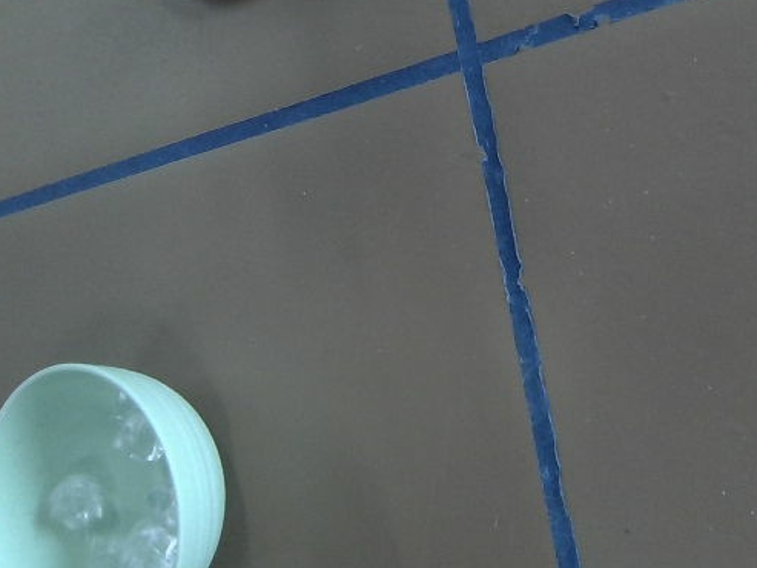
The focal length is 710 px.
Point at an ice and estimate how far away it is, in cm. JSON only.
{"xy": [74, 502], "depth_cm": 37.7}
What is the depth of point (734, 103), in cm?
28.2
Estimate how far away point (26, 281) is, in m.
0.424
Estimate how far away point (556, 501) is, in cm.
30.5
